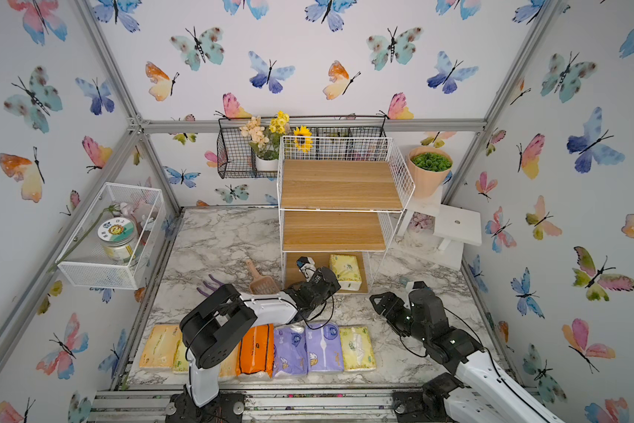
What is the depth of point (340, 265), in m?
0.96
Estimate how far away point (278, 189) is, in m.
0.63
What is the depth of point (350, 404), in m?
0.76
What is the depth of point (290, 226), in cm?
85.0
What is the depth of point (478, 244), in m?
0.92
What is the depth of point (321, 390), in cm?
78.9
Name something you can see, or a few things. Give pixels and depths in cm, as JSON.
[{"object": "aluminium base rail", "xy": [415, 409], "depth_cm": 74.3}, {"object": "pink pot green plant", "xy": [428, 169], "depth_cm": 85.2}, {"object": "white small stand", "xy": [455, 227], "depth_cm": 95.4}]
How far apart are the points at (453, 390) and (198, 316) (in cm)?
59.4
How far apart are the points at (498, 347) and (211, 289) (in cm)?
96.8
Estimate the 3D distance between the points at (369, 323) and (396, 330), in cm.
17.7
